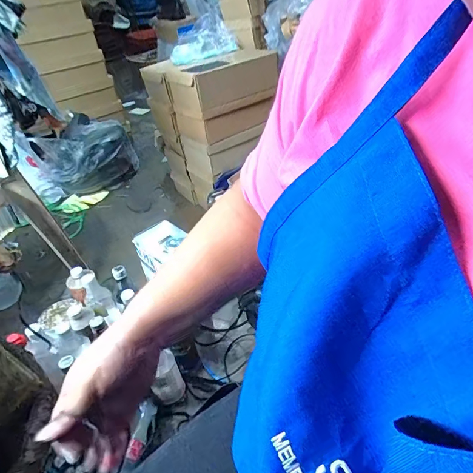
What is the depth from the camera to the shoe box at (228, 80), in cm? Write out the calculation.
Edge pixels: (171, 99), (278, 73)
Real size across the line of sight ≈ 35.9 cm
Size in pixels = √((278 − 171)² + (99 − 73)²) = 110 px
Focal length ≈ 360 px
Distance = focal length × real size ÷ size in pixels = 360 × 35.9 ÷ 110 = 117.5 cm
